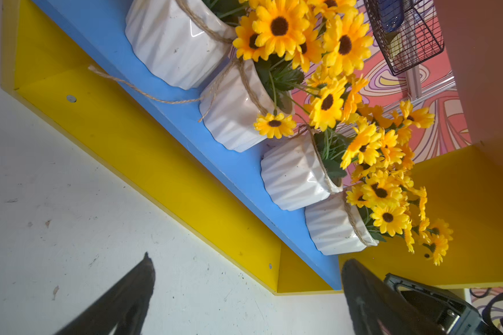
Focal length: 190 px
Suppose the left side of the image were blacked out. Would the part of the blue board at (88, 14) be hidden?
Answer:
yes
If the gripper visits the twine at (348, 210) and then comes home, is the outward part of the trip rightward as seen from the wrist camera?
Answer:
yes
